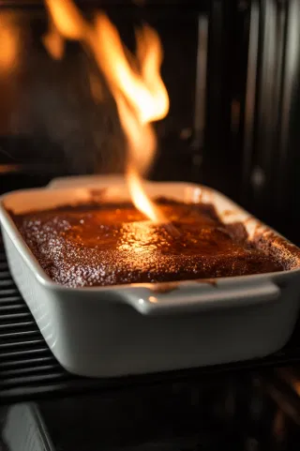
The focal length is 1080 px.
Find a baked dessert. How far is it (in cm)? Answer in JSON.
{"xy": [140, 244], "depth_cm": 78.2}
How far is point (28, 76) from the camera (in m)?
0.923
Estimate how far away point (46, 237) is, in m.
0.819
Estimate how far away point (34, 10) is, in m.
0.899
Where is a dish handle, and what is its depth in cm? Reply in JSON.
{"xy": [199, 298], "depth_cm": 68.5}
